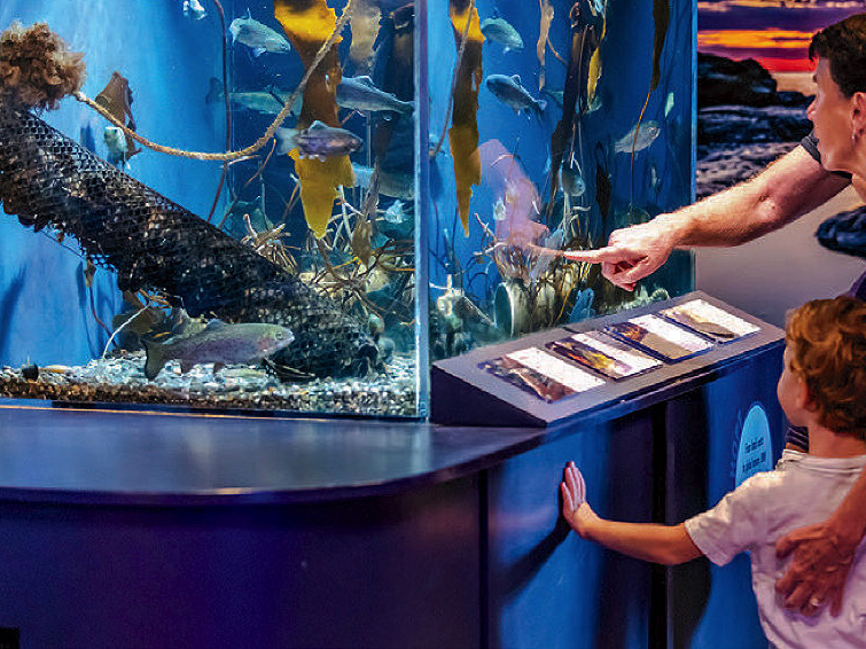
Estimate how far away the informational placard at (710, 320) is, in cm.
363.7
